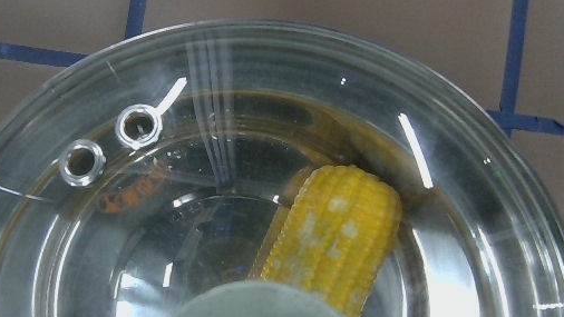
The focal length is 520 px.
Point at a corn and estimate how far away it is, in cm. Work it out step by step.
Position in the image: (334, 233)
Opposite edges: (288, 214), (383, 260)
Size in pixels = √((383 - 288)² + (260 - 214)²) = 106 px
Real size ≈ 4.8 cm
Depth = focal length · real size / size in pixels = 520 · 4.8 / 106 = 23.5 cm
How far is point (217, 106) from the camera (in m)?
0.217
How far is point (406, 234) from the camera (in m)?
0.239
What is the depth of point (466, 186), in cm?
20.3
